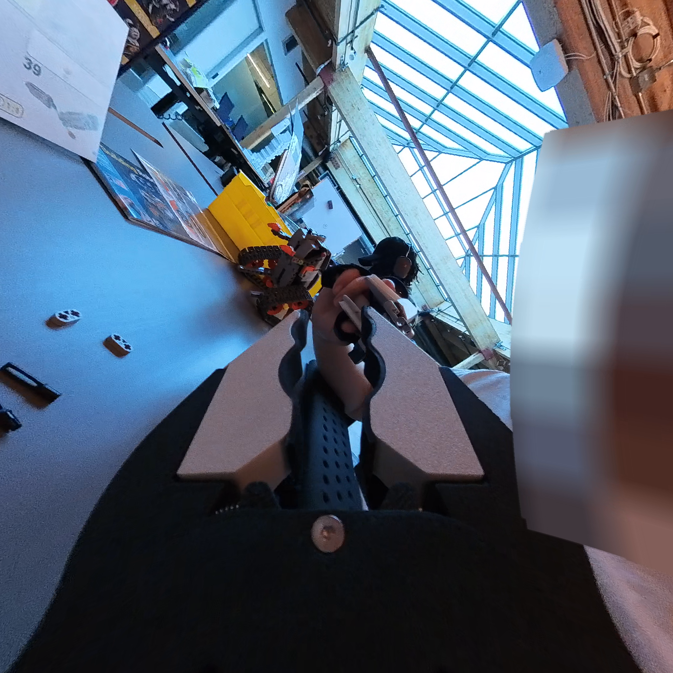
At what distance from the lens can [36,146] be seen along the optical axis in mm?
230

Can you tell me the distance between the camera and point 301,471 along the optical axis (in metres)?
0.262

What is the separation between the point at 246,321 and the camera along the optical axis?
40.3 centimetres

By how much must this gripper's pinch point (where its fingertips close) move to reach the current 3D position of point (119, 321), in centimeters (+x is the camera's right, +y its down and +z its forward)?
(-15.1, 0.4, 4.4)

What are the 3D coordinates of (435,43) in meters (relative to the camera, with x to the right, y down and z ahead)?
(1.565, -4.650, 4.478)

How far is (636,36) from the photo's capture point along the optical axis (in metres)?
1.722

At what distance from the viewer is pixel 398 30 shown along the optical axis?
4754 millimetres

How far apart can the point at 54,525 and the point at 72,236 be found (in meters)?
0.193

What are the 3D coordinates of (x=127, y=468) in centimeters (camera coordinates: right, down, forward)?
(-4.8, 3.0, 6.5)

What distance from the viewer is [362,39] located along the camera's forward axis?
4.963m

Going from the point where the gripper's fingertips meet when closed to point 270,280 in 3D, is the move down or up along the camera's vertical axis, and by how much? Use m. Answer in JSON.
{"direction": "up", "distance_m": 0.097}

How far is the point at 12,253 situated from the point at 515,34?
568.4cm

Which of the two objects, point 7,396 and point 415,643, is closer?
point 415,643

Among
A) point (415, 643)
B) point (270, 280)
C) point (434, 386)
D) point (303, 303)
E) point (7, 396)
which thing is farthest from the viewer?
point (270, 280)

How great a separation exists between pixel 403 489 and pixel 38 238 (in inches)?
10.00

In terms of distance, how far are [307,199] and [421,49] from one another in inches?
227.65

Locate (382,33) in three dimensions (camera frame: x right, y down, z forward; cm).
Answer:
(81.5, -536.0, 499.5)

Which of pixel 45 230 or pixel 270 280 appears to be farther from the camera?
pixel 270 280

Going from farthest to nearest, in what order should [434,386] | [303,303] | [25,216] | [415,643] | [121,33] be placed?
[303,303] > [121,33] > [25,216] > [434,386] > [415,643]

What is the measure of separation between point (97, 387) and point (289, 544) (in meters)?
0.163

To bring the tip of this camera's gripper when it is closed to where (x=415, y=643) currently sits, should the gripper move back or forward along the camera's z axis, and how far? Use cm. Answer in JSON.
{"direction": "back", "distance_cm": 11.4}

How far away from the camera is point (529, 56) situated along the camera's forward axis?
3661 mm

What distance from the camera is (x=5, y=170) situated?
0.188m

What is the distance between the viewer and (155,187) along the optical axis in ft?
1.310

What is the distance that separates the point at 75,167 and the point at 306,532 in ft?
1.219

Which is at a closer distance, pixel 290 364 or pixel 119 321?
pixel 290 364

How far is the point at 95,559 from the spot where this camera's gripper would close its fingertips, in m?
0.123
